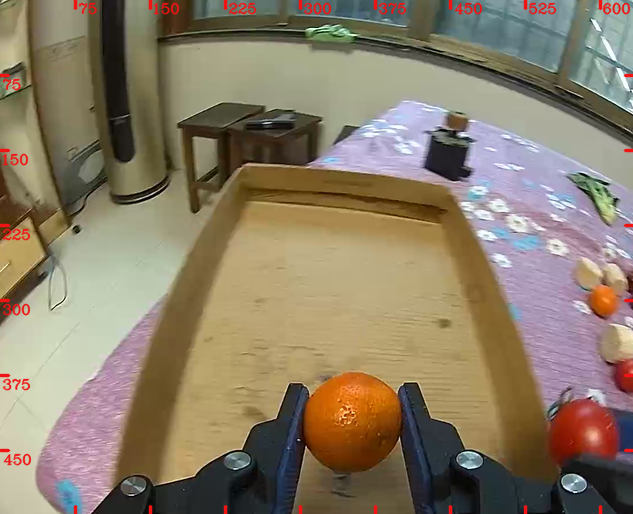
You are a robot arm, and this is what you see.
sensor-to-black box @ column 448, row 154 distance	429 millimetres
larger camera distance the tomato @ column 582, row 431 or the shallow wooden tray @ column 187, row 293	The shallow wooden tray
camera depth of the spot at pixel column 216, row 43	1492 millimetres
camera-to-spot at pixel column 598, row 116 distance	992 millimetres
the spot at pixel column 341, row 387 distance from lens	103 millimetres
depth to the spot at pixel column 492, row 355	205 millimetres
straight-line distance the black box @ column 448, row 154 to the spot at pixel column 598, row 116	1178 millimetres
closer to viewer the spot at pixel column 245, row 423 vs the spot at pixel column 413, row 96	The spot at pixel column 245, row 423
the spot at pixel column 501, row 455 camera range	157 millimetres
